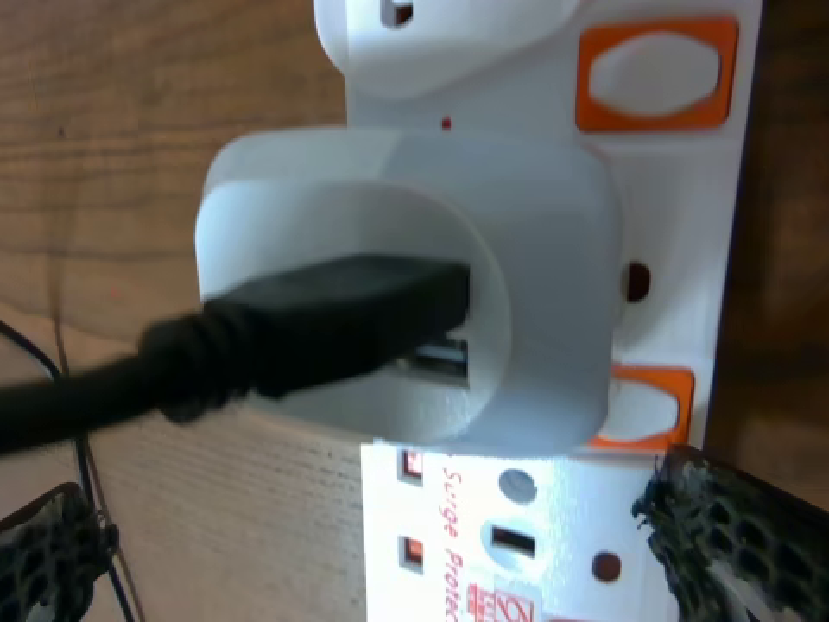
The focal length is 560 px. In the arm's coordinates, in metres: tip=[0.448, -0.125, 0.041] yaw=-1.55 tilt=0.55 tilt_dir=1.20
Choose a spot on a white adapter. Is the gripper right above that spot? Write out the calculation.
White adapter: at (499, 204)
Where the gripper would land: (414, 452)
Offset right in the image ~ 0.023 m
Offset up in the image ~ 0.052 m
Image right, in the arm's axes = (cos(yaw), sin(yaw)) = (cos(-1.55), sin(-1.55)) = (0.021, -1.000)
Image up, in the arm's axes = (-sin(yaw), cos(yaw)) = (1.000, 0.021)
Move = offset right * image right + offset up * image up = 0.023 * (0.021, -1.000) + 0.052 * (1.000, 0.021) = (0.052, -0.022) m
Goal = tip + move = (0.448, -0.125) + (0.052, -0.022) = (0.500, -0.147) m
Length of the move = sqrt(0.052**2 + (-0.022)**2) = 0.056 m
Lined up (within 0.02 m)? 0.056 >= 0.02, so no
